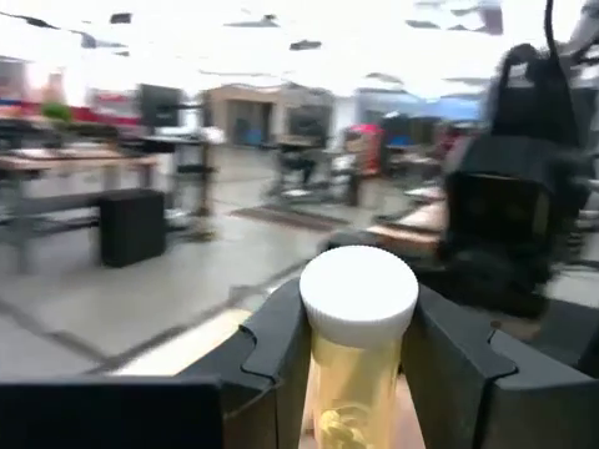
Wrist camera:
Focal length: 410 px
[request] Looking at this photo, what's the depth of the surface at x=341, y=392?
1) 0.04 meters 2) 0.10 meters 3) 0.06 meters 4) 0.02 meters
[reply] 2) 0.10 meters
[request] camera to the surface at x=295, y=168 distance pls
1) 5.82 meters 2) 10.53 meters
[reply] 1) 5.82 meters
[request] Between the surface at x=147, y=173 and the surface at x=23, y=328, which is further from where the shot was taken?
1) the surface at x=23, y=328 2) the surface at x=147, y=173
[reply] 2) the surface at x=147, y=173
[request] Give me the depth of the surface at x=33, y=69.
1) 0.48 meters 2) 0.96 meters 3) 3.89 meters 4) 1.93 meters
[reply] 3) 3.89 meters
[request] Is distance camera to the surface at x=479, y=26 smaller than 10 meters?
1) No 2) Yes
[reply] 2) Yes
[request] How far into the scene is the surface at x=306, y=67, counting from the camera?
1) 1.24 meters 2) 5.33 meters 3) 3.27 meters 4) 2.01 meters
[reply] 2) 5.33 meters
